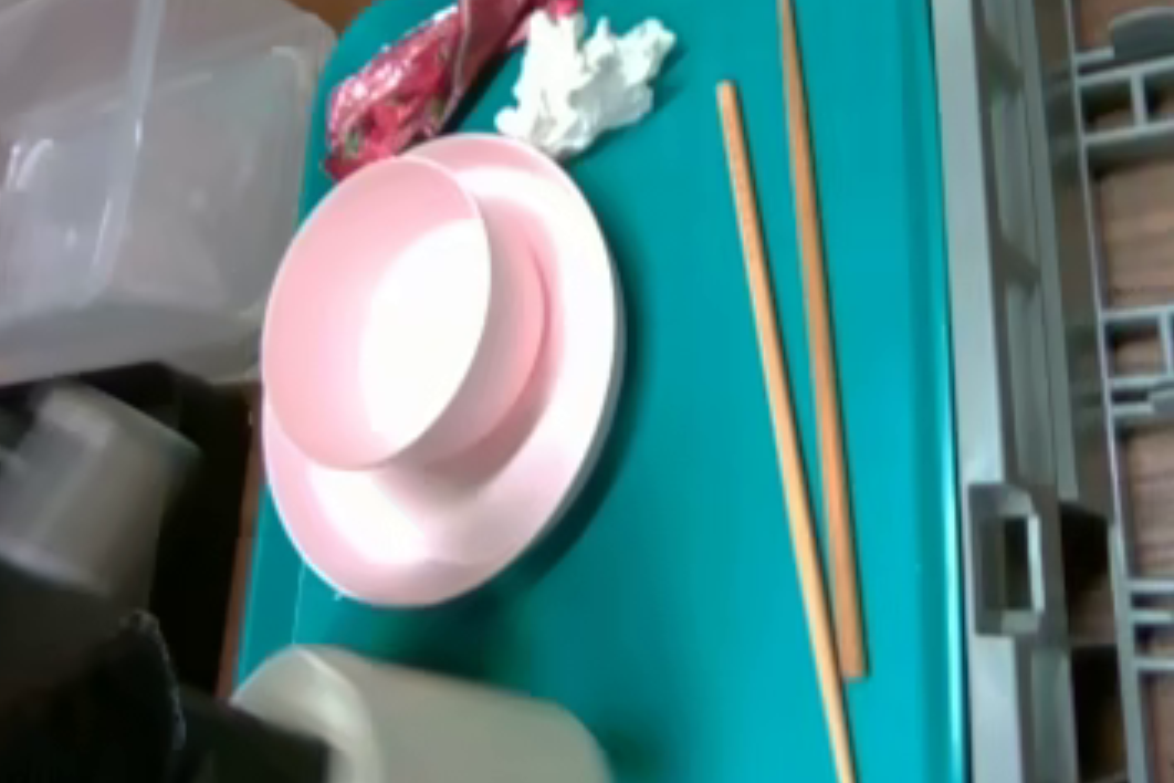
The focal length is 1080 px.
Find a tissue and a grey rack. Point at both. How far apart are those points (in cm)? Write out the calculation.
Tissue: pixel (582, 87), depth ≈ 40.6 cm
Grey rack: pixel (1039, 280), depth ≈ 25.7 cm
Gap in the image plane ≈ 14.3 cm
Depth gap = 40.6 − 25.7 = 14.9 cm
Distance = √(gap in the image plane² + depth gap²) = √(14.3² + 14.9²) = 20.7 cm
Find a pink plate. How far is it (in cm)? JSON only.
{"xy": [406, 532], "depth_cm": 41.4}
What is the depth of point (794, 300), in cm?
36.1
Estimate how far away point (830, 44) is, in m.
0.382
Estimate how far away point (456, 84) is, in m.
0.458
